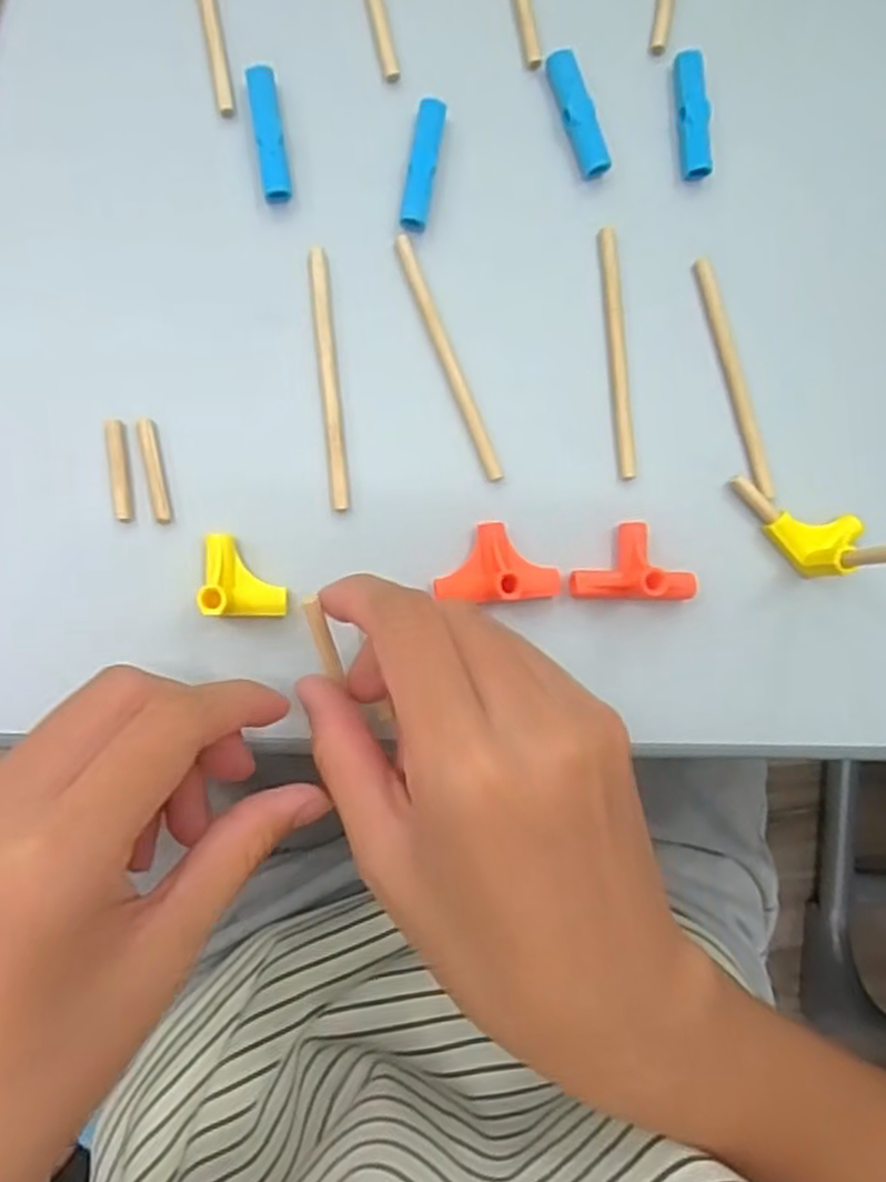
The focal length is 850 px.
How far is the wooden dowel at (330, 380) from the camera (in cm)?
28.0
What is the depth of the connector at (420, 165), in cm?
28.6
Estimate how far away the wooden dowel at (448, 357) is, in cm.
28.5
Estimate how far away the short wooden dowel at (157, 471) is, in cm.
27.1
